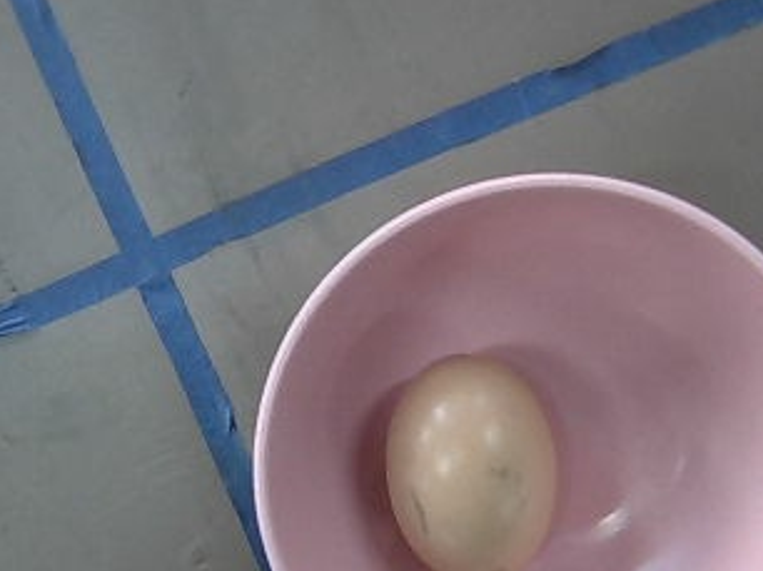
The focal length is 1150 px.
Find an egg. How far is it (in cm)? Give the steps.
Position in the image: (472, 457)
Endpoints: (387, 471), (557, 471)
Span in pixels = 557 - 387 = 170 px
Actual span: about 4.2 cm
Distance = focal length * actual span / span in pixels = 1150 * 4.2 / 170 = 28.4 cm
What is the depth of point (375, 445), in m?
0.308
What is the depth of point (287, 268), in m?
0.316
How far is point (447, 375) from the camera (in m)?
0.288
